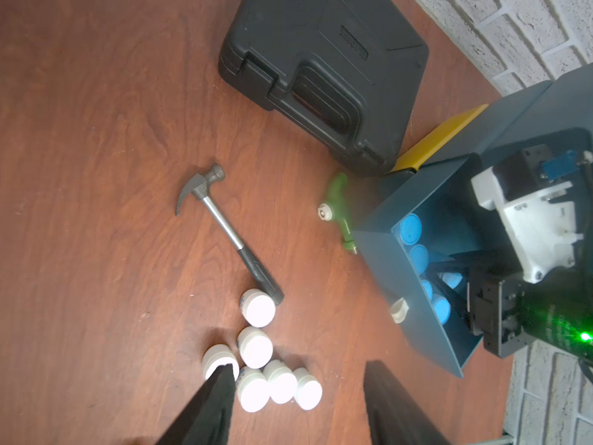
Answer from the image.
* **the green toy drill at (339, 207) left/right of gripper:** Right.
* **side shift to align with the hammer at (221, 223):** 9.1 centimetres left.
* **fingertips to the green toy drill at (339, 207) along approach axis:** 24.8 centimetres.
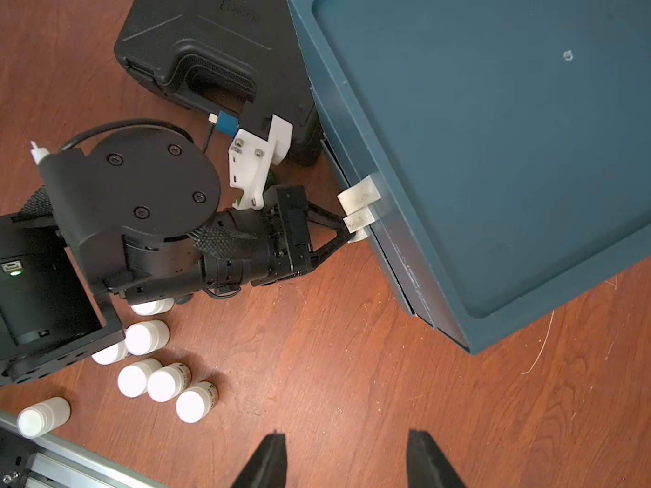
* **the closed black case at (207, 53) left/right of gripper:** Left.
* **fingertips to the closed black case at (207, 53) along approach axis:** 31.0 centimetres.
